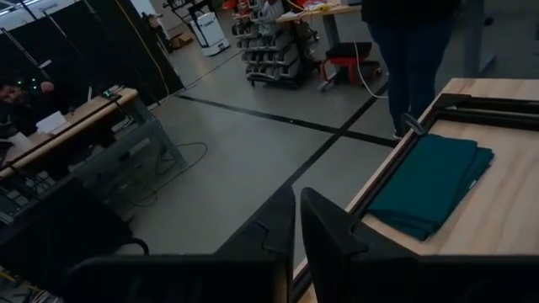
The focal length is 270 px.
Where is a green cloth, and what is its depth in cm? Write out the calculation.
Location: (446, 163)
Edges: (404, 161), (458, 203)
Size in pixels = √((458 − 404)² + (203 − 161)²) = 68 px
Real size ≈ 12.8 cm
Distance = focal length × real size / size in pixels = 270 × 12.8 / 68 = 50.8 cm
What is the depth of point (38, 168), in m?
2.12
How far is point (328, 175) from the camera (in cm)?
200.9
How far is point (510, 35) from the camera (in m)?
2.43
